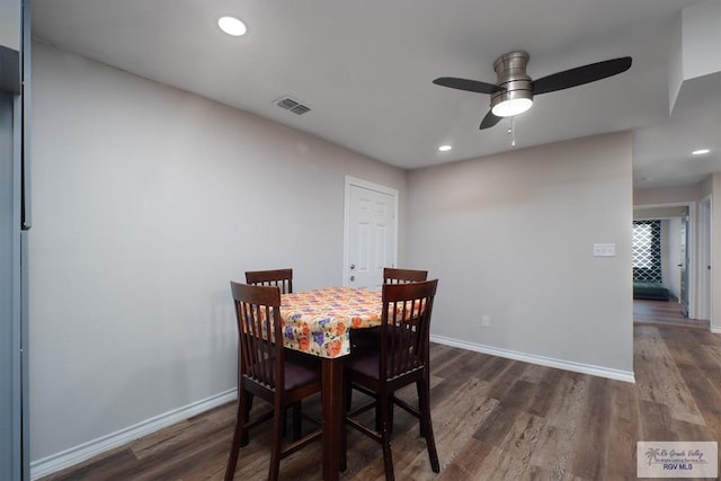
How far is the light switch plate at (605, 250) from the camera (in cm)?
297.1
